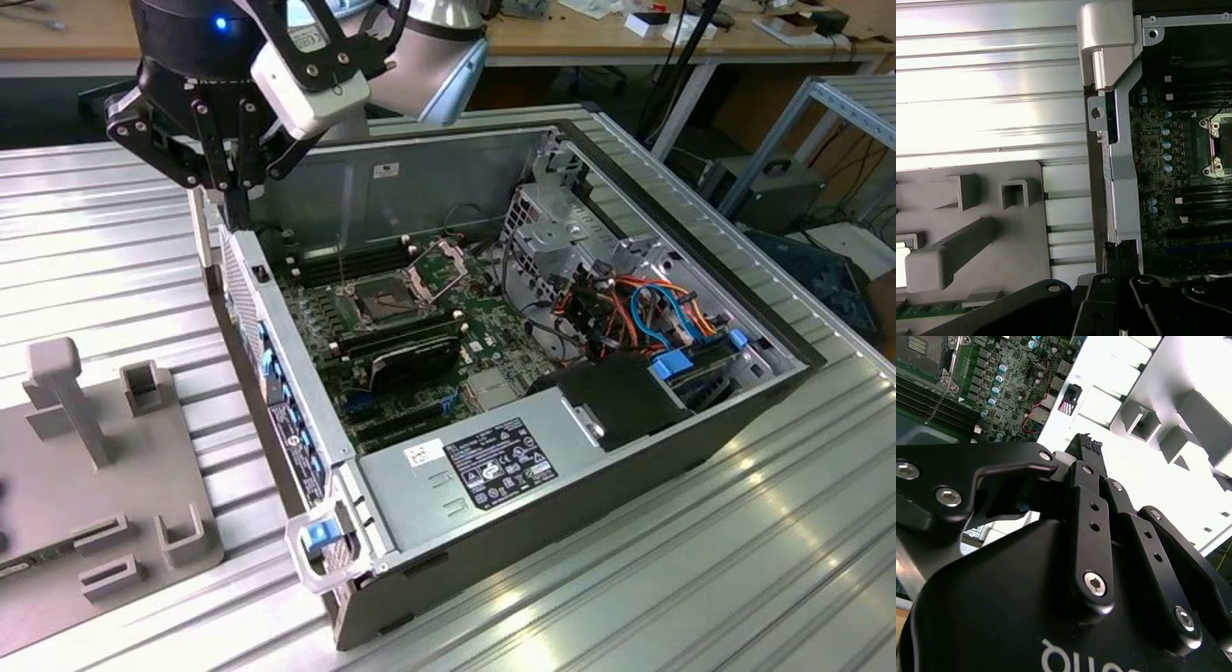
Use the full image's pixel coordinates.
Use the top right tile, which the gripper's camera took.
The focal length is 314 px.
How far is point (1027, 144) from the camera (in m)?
0.372
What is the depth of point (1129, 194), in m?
0.205
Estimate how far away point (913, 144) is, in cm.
37.0
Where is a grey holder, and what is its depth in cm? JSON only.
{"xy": [969, 193], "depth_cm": 34.6}
